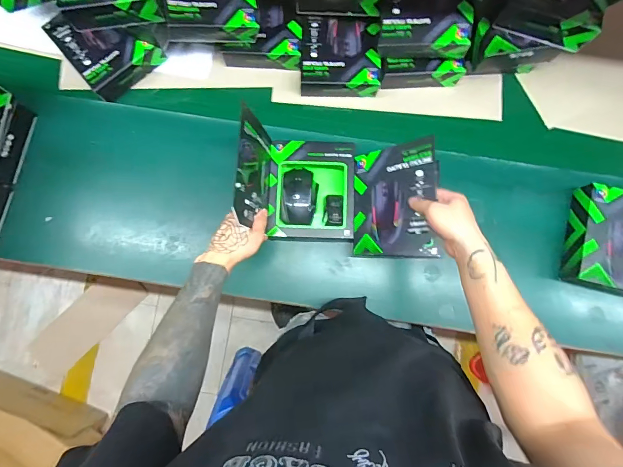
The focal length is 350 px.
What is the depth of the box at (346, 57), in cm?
70.7
